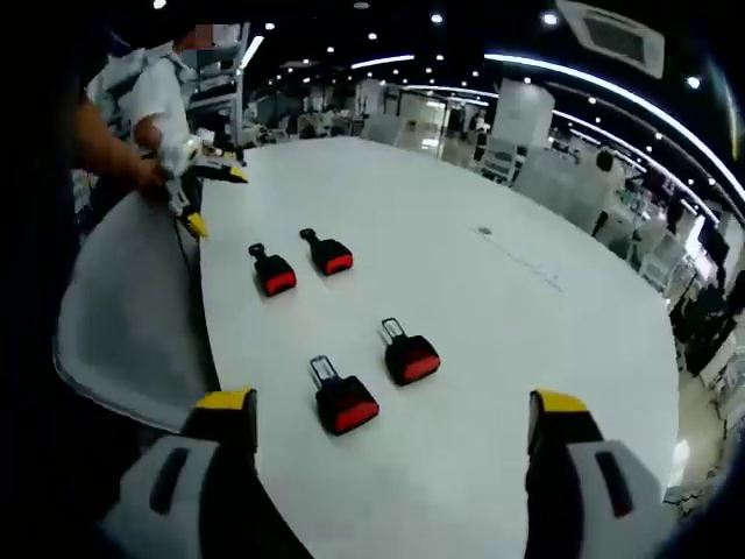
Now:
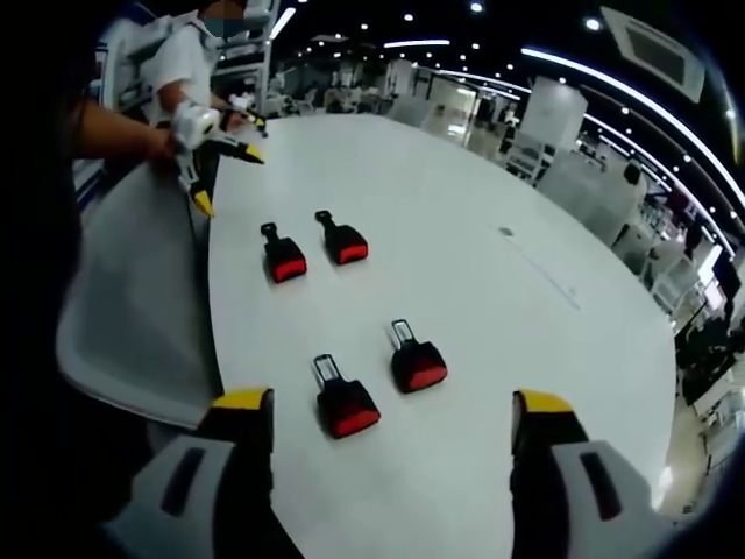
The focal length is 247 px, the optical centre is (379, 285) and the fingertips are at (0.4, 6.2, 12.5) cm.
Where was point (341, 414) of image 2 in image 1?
[340, 410]
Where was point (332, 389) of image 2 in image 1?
[329, 387]
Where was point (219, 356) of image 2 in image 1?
[216, 365]
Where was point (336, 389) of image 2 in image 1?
[334, 386]
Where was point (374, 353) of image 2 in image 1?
[368, 350]
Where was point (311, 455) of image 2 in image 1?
[312, 452]
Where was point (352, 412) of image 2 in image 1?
[350, 407]
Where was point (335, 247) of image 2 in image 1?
[322, 260]
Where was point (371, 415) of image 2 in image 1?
[370, 408]
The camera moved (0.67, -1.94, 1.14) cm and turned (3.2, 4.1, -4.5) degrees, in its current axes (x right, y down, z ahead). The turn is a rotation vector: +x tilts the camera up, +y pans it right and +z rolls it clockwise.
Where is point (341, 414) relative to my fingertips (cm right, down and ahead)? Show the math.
In image 1: (340, 410)
Lens distortion: too large to triangulate
Depth by eye ≈ 20.0 cm
Right of the camera ≈ -3.4 cm
Down from the camera ≈ 11.7 cm
Offset = (right, down, depth) - fingertips = (-3.4, 11.7, 20.0) - (0.4, 6.2, 12.5) = (-3.8, 5.5, 7.5) cm
Would the fingertips close on that exact spot? no
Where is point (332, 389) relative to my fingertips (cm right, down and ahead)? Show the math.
In image 1: (329, 387)
Lens distortion: too large to triangulate
Depth by eye ≈ 22.2 cm
Right of the camera ≈ -4.6 cm
Down from the camera ≈ 10.1 cm
Offset = (right, down, depth) - fingertips = (-4.6, 10.1, 22.2) - (0.4, 6.2, 12.5) = (-5.0, 3.9, 9.7) cm
Would the fingertips close on that exact spot? no
